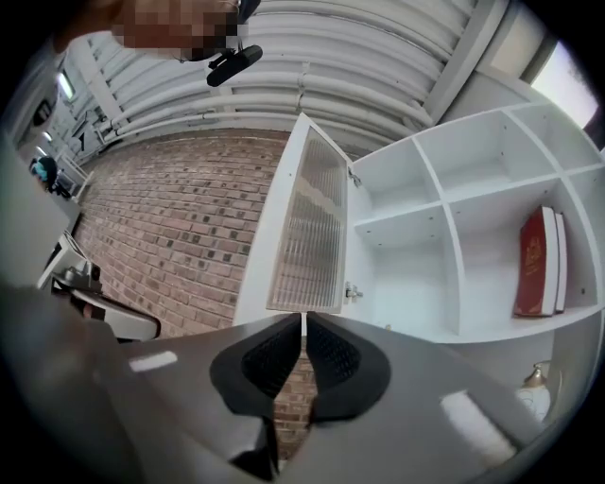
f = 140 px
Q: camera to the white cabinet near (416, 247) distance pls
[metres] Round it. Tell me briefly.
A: About 0.46 m.
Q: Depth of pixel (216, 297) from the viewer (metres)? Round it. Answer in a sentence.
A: The depth is 0.56 m.
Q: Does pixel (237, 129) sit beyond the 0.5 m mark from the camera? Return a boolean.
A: true
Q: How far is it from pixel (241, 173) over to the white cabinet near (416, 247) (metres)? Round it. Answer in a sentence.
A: I get 1.00 m.
